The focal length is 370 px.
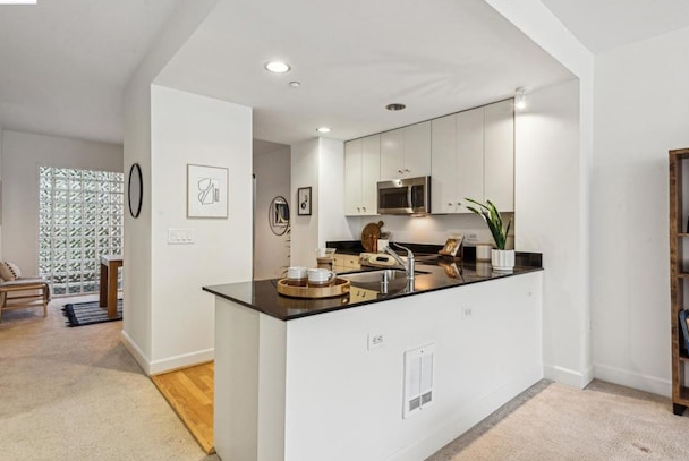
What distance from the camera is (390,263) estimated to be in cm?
388

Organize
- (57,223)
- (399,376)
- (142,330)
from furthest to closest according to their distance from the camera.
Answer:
(57,223)
(142,330)
(399,376)

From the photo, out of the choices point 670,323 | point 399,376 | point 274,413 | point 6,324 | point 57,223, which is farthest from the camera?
point 57,223

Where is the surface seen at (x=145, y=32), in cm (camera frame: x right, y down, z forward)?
(-140, -139, 262)

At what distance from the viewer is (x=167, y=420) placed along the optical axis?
2260 millimetres

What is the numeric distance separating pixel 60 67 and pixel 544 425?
456cm

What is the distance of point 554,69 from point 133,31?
2.95m

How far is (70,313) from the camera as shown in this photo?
16.2ft

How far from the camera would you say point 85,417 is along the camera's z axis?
2287 millimetres

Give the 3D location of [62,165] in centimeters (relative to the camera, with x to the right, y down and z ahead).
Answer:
(-446, -102, 592)

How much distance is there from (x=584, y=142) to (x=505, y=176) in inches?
24.5

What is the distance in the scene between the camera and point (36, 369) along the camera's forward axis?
303 centimetres

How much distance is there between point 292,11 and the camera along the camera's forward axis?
1886mm

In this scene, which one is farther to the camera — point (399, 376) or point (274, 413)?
point (399, 376)

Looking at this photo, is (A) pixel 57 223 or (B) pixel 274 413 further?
(A) pixel 57 223

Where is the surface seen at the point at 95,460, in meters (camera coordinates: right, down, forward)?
(-1.24, 1.15, 1.88)

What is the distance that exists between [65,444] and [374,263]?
9.30 feet

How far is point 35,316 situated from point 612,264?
248 inches

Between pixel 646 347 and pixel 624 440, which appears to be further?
pixel 646 347

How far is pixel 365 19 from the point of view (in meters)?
1.96

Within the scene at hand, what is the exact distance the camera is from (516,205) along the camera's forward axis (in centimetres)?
311

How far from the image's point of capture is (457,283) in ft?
6.86

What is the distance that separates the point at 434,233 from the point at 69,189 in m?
5.82
